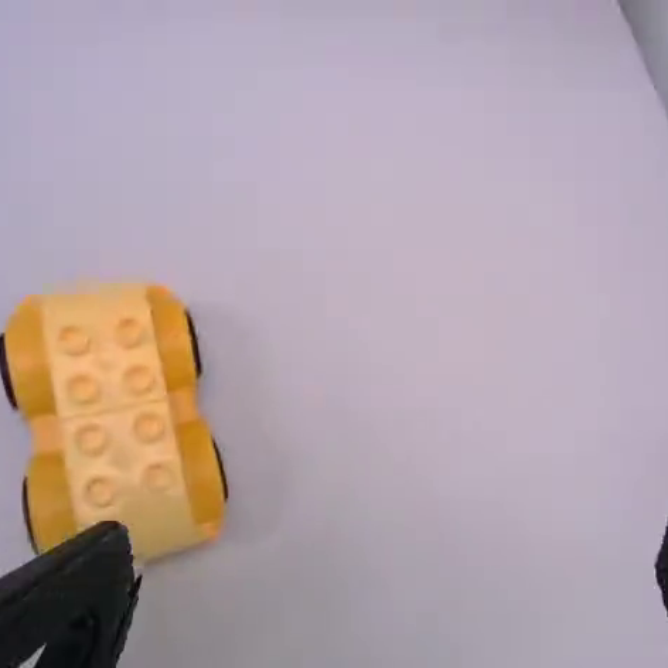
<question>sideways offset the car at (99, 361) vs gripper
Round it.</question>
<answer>9 cm to the left</answer>
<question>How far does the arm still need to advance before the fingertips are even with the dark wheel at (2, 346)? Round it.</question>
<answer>9 cm</answer>
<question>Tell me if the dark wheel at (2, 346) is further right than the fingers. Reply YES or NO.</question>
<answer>NO</answer>
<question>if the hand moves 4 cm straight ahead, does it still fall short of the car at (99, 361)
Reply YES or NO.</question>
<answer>YES</answer>
